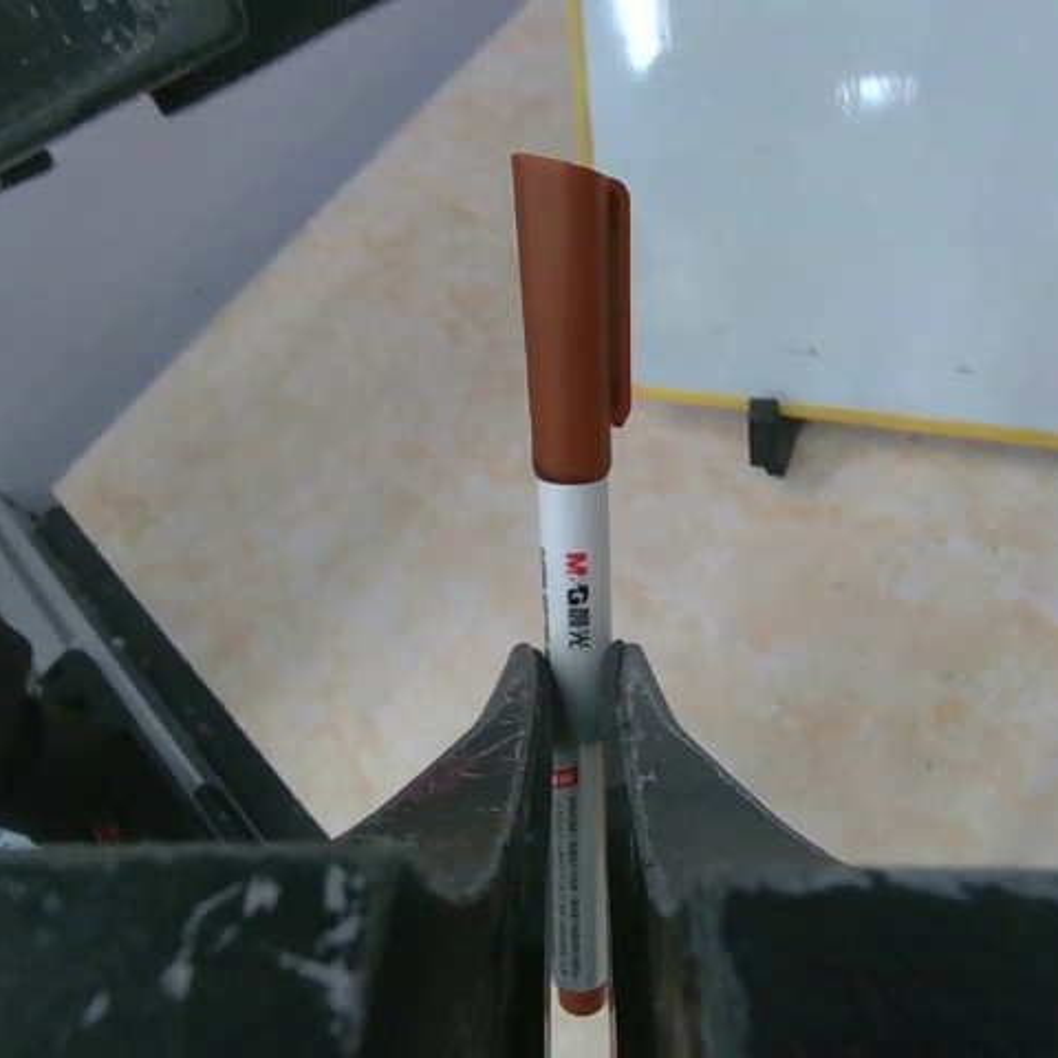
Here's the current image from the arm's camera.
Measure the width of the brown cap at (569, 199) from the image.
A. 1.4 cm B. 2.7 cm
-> A
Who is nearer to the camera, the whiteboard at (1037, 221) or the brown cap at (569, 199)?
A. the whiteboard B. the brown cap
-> B
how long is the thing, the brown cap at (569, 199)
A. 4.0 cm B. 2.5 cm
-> A
